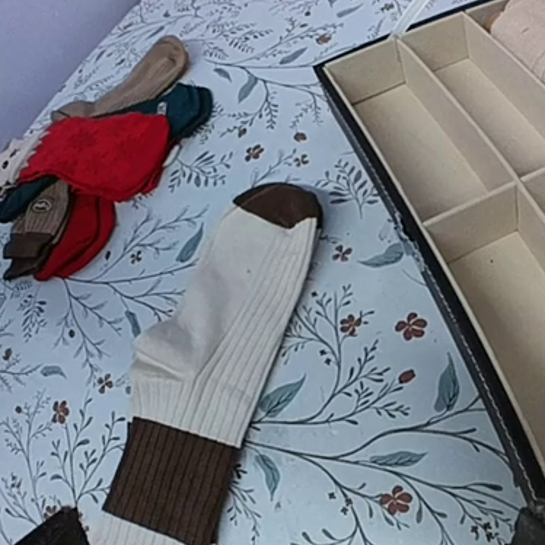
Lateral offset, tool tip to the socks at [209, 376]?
Left: 52 millimeters.
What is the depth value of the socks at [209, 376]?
289 millimeters.
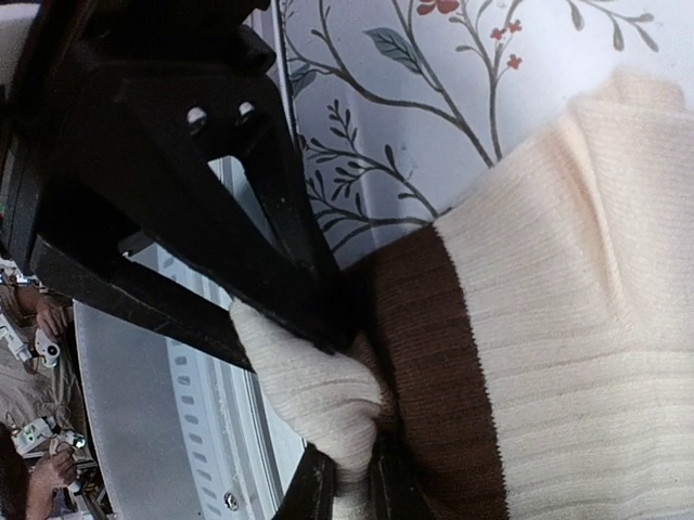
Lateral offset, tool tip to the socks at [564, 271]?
Right: 38 millimeters.
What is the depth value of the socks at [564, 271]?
60 millimeters.
